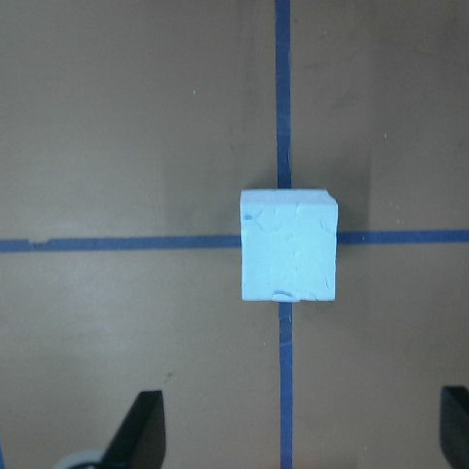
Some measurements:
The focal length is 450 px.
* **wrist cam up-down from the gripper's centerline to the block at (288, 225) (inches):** up: 2.0
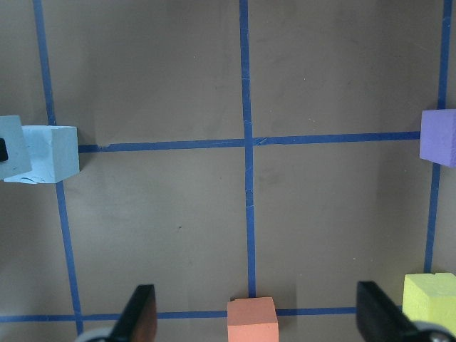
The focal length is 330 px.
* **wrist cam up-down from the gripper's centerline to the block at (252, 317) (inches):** down: 5.9
